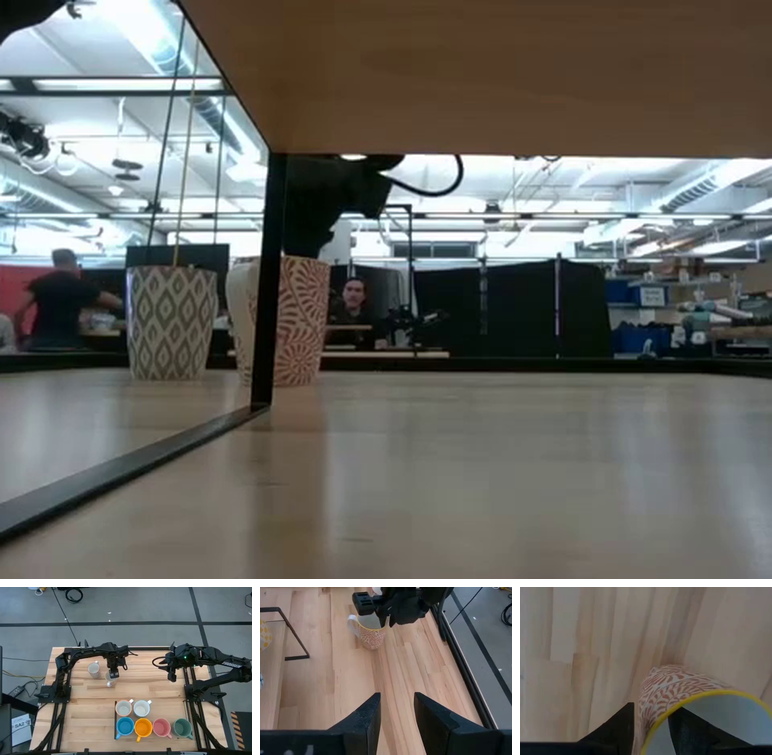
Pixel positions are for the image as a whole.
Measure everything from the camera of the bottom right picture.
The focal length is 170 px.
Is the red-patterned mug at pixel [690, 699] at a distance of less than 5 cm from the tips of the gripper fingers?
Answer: yes
